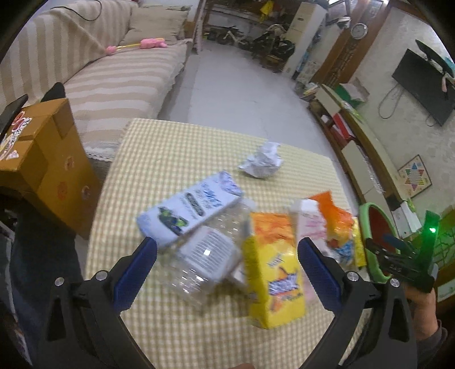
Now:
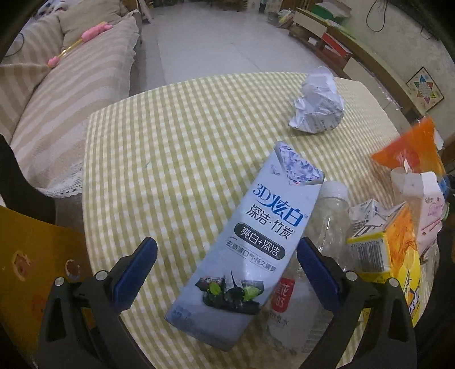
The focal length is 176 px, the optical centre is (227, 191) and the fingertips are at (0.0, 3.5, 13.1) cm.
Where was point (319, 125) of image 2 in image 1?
[259, 172]
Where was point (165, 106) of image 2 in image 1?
[178, 135]
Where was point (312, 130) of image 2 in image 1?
[254, 175]
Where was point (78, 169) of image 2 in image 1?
[108, 146]
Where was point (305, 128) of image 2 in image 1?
[249, 172]
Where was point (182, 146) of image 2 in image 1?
[179, 159]
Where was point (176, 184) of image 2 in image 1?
[169, 176]
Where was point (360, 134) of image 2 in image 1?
[290, 188]
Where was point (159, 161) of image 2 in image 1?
[164, 161]
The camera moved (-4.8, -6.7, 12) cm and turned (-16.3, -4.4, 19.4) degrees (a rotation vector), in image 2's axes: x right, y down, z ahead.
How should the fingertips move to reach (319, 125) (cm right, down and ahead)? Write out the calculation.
In image 1: (259, 172)
Lens distortion: too large to triangulate
Depth ~ 16.1 cm
Right of the camera ~ 9.9 cm
Down from the camera ~ -7.1 cm
Offset = (right, down, depth) - fingertips = (9.9, -7.1, 16.1) - (0.0, 3.5, 13.1) = (9.9, -10.6, 3.0) cm
Between the fingers? no
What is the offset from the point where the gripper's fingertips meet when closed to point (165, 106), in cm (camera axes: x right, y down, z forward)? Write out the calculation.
In image 1: (178, 135)
Lens distortion: too large to triangulate
Depth ~ 18.0 cm
Right of the camera ~ -7.3 cm
Down from the camera ~ -10.1 cm
Offset = (right, down, depth) - fingertips = (-7.3, -10.1, 18.0) - (0.0, 3.5, 13.1) = (-7.3, -13.6, 4.9) cm
Between the fingers? no
